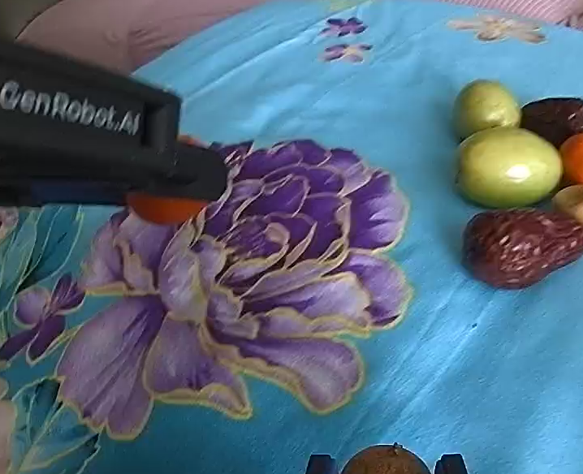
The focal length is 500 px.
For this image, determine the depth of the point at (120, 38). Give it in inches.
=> The depth is 37.2 in.
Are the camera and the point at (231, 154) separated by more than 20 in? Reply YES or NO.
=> NO
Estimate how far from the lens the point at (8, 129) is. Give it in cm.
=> Estimated at 7.1 cm.
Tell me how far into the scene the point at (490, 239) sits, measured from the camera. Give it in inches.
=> It's roughly 6.8 in from the lens.
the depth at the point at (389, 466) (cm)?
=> Approximately 10.9 cm.
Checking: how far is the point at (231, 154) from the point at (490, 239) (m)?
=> They're about 0.168 m apart.
